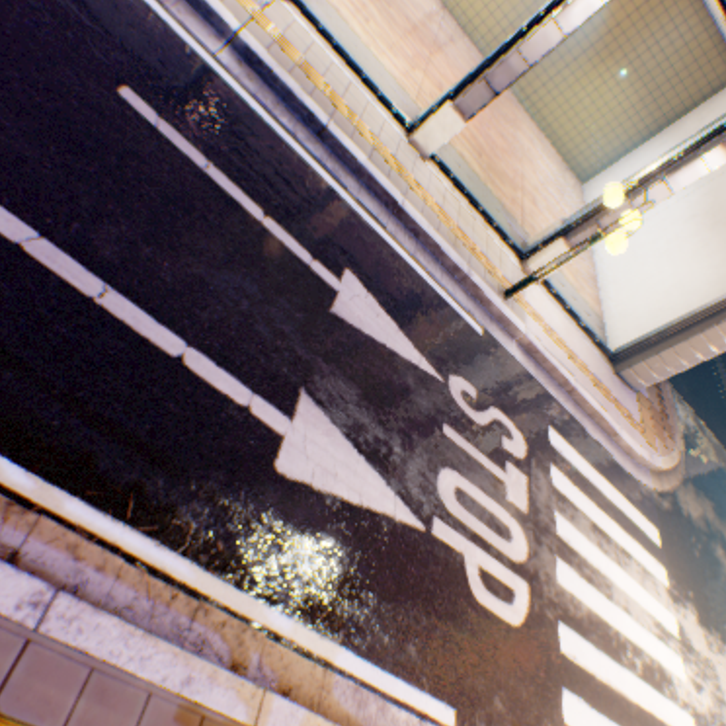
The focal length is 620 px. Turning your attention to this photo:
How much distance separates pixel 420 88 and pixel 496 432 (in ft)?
21.8

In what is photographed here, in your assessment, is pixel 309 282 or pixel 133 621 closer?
pixel 133 621

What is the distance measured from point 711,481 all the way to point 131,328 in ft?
45.5

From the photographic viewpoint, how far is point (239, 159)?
661 cm

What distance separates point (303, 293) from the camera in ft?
20.7

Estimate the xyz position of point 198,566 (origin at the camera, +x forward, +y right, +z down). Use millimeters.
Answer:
(4143, -1070, 1344)

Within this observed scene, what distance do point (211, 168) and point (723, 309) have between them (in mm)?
8979

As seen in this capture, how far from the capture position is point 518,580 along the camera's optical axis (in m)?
6.63

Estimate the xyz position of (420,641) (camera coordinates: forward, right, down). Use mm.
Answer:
(5209, 501, 2366)

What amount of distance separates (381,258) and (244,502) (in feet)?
13.3

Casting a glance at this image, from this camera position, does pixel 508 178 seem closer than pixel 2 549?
No

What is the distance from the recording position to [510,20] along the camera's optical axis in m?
14.8

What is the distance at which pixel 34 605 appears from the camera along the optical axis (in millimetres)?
3205

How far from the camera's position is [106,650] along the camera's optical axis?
333 cm

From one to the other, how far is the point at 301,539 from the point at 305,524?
5.5 inches

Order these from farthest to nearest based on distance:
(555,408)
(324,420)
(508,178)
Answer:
(508,178)
(555,408)
(324,420)

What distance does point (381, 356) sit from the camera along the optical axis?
22.2 feet

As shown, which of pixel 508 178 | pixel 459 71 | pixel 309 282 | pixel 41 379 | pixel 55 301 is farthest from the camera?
pixel 459 71

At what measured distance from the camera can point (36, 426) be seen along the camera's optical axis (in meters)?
3.86

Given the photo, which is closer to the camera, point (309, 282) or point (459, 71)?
point (309, 282)

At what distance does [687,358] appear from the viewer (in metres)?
11.1

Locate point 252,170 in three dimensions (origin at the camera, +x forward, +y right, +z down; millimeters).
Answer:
(6684, -1127, -1999)

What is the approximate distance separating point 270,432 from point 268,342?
0.89m
